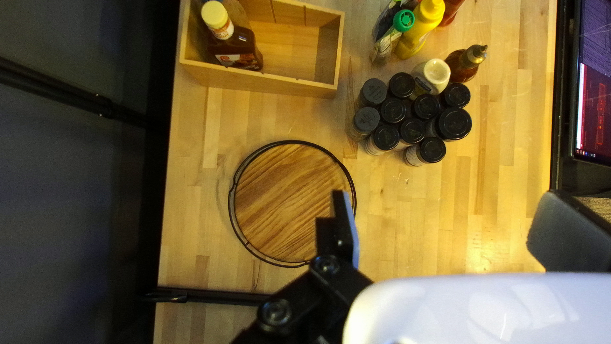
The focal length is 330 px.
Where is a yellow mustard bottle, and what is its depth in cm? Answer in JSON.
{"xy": [423, 14], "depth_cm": 53.8}
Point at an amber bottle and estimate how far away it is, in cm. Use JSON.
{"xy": [463, 60], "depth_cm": 53.6}
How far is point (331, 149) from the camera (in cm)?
67.3
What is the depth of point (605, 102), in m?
0.690
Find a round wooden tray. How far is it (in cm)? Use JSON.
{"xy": [289, 175], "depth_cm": 64.8}
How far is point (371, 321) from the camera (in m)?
0.072
